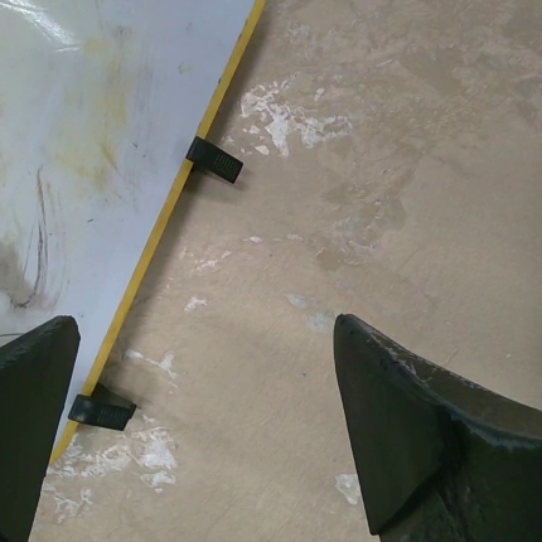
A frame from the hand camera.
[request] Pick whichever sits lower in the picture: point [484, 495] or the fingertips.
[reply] point [484, 495]
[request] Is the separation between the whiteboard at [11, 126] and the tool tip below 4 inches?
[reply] no
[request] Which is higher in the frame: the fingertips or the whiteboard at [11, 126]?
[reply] the whiteboard at [11, 126]
